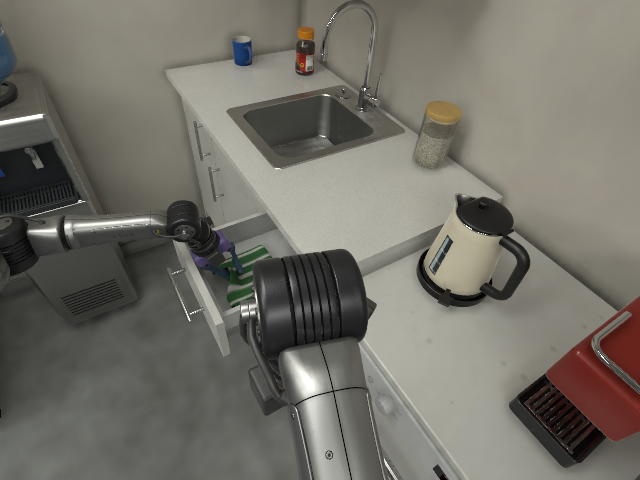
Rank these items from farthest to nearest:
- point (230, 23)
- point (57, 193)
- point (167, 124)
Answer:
point (167, 124) → point (230, 23) → point (57, 193)

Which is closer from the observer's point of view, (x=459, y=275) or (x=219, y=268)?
(x=459, y=275)

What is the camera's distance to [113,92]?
1.480 meters

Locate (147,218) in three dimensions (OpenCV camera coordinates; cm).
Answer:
(-34.9, -4.3, 76.4)

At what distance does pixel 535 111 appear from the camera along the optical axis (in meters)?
0.937

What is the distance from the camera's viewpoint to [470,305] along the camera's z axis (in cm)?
88.8

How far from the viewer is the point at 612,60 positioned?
2.523 ft

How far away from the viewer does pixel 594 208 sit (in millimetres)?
896

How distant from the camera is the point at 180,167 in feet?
6.070

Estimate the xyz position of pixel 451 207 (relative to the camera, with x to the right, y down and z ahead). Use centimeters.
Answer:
(36.4, -9.0, 104.7)

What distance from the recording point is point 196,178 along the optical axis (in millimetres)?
1940

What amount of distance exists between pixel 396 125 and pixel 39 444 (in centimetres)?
173.2

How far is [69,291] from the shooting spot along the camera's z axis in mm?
1565

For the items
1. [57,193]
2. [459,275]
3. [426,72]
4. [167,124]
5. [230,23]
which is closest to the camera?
[459,275]

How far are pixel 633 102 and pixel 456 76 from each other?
454 millimetres

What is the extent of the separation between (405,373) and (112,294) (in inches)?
56.87

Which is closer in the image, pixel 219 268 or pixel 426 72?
pixel 219 268

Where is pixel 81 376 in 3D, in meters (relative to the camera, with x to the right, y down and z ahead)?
(-0.984, 0.563, 1.559)

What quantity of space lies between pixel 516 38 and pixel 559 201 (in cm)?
41.5

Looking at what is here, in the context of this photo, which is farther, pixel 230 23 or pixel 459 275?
pixel 230 23

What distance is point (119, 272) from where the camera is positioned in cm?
163.8

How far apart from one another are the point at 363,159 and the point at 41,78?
1.170 meters

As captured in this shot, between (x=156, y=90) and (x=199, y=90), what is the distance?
0.268 meters
